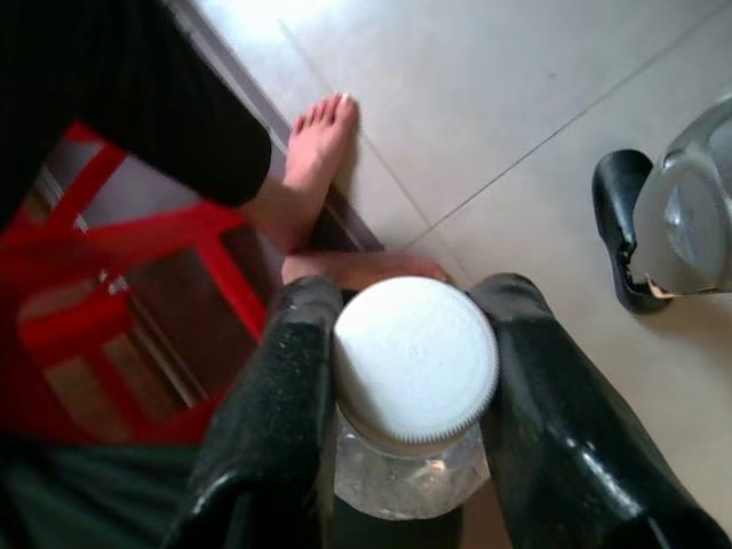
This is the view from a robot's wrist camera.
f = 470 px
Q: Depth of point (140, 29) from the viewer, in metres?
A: The camera is 0.334 m from point (140, 29).
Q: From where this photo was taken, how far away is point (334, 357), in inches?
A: Depth: 2.9 in.
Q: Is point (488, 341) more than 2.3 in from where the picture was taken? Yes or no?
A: yes
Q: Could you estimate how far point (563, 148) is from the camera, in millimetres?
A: 619 mm or so.
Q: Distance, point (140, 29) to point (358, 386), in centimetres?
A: Approximately 36.4 cm.
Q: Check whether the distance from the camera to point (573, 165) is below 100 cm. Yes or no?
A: yes
